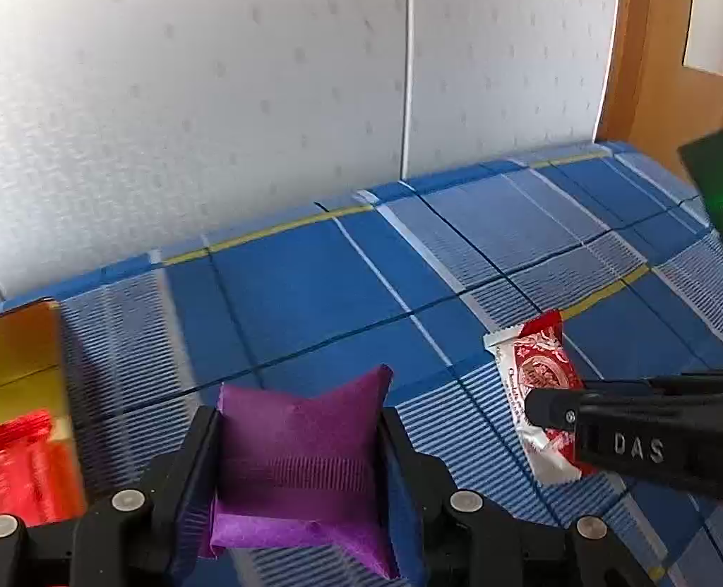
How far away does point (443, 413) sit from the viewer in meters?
0.210

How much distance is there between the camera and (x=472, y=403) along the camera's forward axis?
0.215m

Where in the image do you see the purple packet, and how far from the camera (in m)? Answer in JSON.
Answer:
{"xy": [298, 481], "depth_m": 0.094}

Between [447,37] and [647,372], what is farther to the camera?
[447,37]

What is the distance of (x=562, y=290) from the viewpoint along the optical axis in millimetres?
280

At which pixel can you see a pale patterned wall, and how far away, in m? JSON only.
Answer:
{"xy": [156, 58], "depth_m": 0.243}

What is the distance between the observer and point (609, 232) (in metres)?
0.334

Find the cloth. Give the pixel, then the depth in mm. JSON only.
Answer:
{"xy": [319, 290], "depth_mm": 270}

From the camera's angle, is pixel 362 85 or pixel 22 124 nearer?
pixel 22 124

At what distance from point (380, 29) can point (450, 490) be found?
0.349 metres

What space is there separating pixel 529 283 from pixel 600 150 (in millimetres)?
316

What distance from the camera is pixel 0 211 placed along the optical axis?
0.237 meters

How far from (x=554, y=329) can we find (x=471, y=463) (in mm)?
84

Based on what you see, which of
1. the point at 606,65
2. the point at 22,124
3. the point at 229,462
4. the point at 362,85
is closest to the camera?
the point at 229,462

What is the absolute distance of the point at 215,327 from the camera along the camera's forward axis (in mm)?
244

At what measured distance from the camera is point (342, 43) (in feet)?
1.008

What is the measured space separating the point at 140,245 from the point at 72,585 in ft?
1.073

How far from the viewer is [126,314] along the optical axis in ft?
0.810

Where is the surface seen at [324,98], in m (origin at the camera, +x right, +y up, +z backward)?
(-0.026, 0.161, -0.332)

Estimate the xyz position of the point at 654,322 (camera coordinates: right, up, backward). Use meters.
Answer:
(0.213, -0.019, -0.261)
